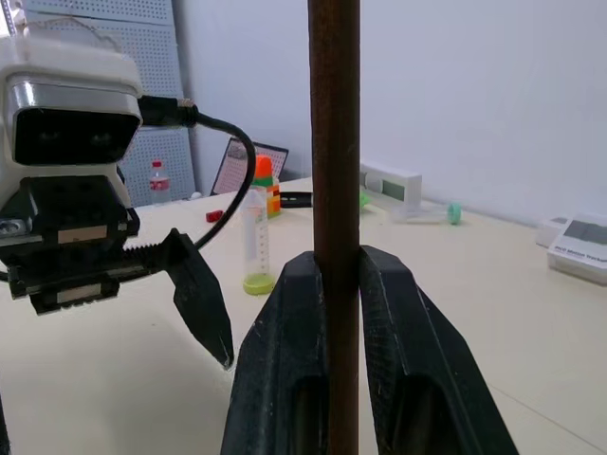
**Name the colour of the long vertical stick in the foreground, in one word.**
Brown

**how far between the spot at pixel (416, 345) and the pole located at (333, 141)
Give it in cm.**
4.8

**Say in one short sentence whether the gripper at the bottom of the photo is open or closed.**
The gripper is closed around the stick.

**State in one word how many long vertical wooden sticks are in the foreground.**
One

